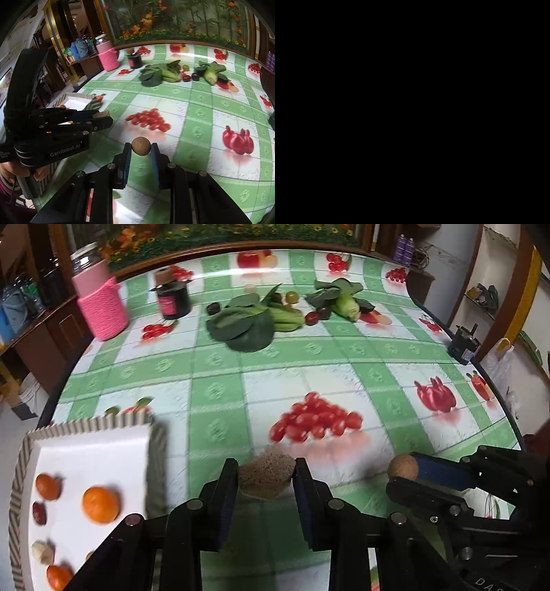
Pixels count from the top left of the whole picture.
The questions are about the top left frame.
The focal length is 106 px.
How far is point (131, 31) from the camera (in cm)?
95.1
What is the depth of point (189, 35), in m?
0.768
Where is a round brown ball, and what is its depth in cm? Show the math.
Pixel: (141, 146)
Opposite edges: (131, 146), (151, 146)
Apparent size = 151 - 131 = 20 px
Real size: about 2.2 cm
Distance = focal length * real size / apparent size = 106 * 2.2 / 20 = 11.7 cm
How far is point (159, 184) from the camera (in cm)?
6.7
